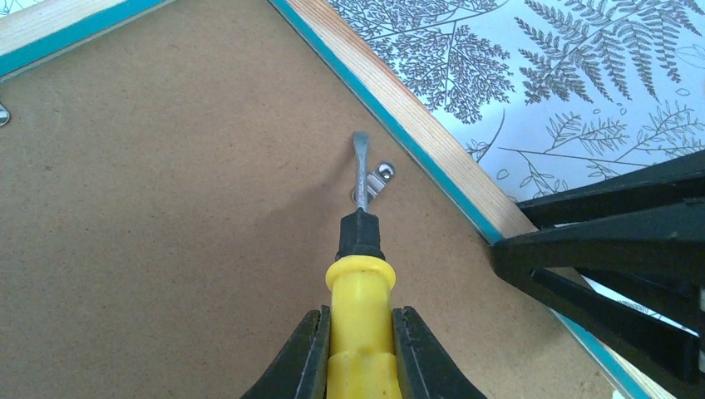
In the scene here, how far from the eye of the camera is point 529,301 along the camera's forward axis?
144 mm

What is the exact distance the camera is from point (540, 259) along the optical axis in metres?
0.122

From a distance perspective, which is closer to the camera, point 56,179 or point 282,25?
point 56,179

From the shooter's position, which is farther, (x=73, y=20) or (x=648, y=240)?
(x=73, y=20)

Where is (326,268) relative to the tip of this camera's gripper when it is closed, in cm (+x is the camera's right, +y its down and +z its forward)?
(-1.2, -0.9, 3.7)

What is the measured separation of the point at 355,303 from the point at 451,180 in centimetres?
7.5

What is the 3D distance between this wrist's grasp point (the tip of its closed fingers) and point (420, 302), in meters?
0.047

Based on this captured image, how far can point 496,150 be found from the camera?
0.171m

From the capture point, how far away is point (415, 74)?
176 millimetres

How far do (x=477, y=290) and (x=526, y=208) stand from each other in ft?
0.125

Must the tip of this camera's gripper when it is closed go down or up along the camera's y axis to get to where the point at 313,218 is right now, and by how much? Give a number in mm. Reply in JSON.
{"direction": "up", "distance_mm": 27}

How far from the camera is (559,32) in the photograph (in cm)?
20.0

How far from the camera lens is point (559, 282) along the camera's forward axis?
0.418ft

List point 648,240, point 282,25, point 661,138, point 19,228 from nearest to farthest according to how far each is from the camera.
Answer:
point 648,240, point 19,228, point 282,25, point 661,138

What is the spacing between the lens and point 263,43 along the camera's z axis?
0.155 m

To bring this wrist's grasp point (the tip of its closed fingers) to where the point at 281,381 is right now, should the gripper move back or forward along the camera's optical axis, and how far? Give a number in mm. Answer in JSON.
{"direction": "back", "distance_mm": 36}

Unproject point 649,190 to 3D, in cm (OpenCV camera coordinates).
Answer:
(8.8, -0.2, 10.6)

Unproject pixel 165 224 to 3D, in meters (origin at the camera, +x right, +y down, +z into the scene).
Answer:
(-0.067, 0.009, 0.127)

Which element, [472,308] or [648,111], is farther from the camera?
[648,111]

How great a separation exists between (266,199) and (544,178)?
0.129 metres

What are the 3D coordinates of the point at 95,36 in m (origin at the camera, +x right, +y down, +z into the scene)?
(-0.104, -0.065, 0.143)

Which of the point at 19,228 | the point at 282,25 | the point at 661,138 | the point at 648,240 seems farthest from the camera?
the point at 661,138

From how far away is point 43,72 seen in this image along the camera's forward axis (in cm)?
13.5

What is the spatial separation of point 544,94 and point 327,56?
0.115 metres

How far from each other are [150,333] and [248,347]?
0.032 m

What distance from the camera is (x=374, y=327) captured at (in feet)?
0.263

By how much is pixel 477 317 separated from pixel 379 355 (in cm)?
8.6
